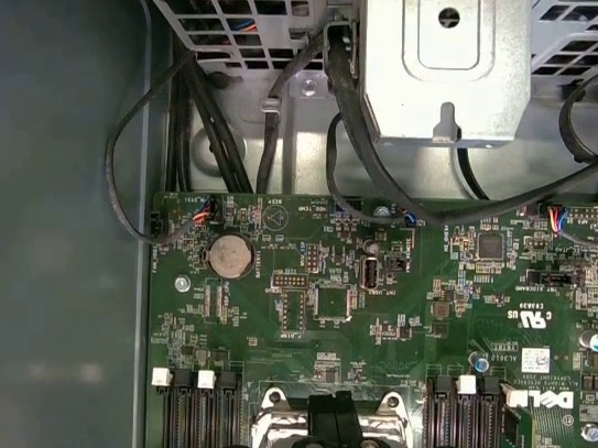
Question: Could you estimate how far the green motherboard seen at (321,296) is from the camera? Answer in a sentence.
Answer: The depth is 20.7 centimeters.

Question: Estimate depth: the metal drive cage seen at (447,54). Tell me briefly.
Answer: About 12.6 centimeters.

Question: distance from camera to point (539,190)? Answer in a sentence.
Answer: Point (539,190) sits about 19.4 centimeters away.

